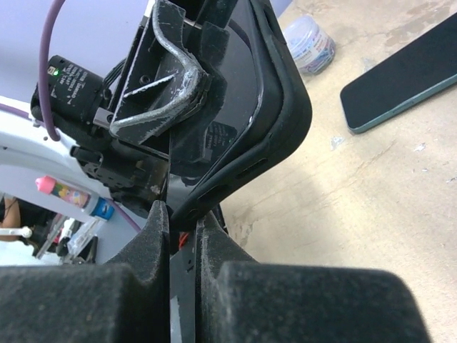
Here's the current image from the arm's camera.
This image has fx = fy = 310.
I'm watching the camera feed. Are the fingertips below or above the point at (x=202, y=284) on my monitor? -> Above.
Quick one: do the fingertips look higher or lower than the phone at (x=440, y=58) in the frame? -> Lower.
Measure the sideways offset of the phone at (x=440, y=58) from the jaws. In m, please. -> Right by 0.227m.
